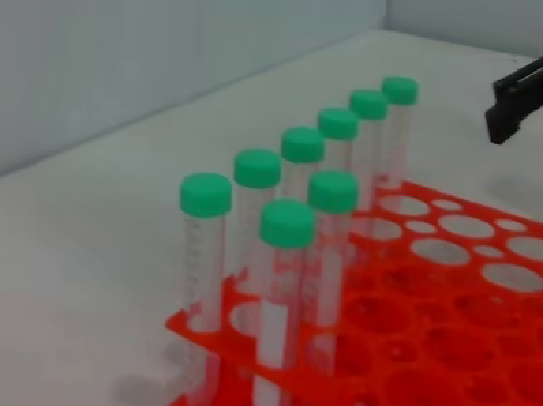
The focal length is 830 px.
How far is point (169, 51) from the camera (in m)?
0.71
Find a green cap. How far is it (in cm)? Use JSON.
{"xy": [285, 218], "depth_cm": 30.6}
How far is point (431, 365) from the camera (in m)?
0.33
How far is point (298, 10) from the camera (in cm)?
86.8
